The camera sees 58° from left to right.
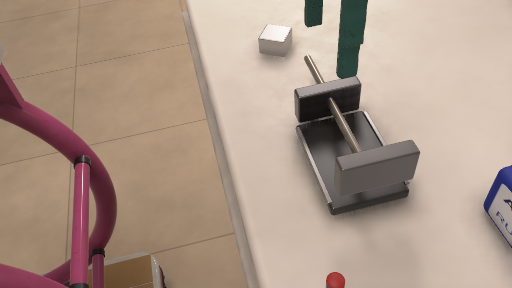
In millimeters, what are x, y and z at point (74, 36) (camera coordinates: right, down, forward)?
(-1008, -597, 2562)

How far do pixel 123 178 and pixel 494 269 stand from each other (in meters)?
1.49

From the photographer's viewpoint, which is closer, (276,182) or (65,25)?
(276,182)

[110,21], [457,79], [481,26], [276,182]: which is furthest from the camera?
[110,21]

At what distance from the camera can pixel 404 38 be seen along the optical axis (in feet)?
3.08

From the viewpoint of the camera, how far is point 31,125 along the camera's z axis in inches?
33.11

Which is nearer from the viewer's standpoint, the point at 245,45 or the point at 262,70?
the point at 262,70

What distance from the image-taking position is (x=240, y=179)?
72.7 cm

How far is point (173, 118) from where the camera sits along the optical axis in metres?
2.05

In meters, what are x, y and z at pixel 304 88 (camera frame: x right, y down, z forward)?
(0.078, -0.090, 0.746)

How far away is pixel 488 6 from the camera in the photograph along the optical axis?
3.255ft

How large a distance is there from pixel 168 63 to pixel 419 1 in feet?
5.01

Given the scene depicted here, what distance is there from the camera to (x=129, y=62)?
2356mm

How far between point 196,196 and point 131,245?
0.29 meters

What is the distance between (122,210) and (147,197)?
0.10 metres

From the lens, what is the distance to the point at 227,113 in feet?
2.73

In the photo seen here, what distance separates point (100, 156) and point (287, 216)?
1433mm

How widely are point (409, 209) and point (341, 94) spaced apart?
21.0 cm

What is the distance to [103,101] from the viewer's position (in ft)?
7.10

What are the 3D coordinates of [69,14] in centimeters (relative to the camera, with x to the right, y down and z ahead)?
(-110.2, -76.5, 272.8)

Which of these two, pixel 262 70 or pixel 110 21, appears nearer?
pixel 262 70

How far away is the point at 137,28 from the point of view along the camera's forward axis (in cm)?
256.5

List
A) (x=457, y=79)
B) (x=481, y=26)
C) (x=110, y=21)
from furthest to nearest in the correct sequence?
(x=110, y=21) > (x=481, y=26) > (x=457, y=79)
